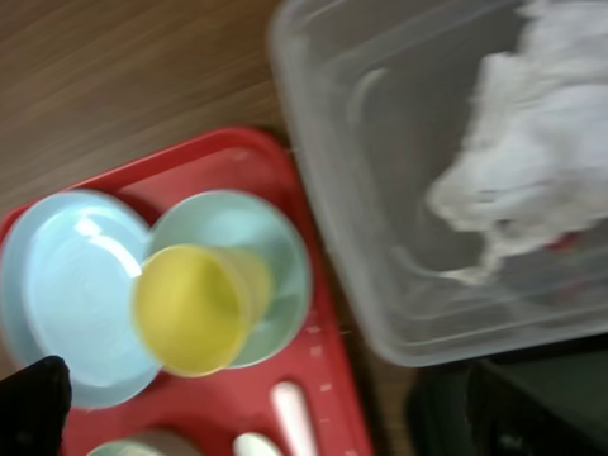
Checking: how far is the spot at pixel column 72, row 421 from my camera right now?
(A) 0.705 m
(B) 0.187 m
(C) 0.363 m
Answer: (C) 0.363 m
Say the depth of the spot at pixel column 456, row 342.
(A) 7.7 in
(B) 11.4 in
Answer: (A) 7.7 in
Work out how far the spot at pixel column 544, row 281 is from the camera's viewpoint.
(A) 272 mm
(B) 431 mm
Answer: (A) 272 mm
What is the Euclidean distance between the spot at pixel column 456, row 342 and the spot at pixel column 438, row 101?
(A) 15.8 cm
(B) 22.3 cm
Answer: (A) 15.8 cm
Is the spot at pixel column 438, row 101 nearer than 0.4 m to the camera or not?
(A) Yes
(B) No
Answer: (A) Yes
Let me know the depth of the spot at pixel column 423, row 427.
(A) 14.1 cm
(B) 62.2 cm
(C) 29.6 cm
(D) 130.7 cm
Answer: (C) 29.6 cm
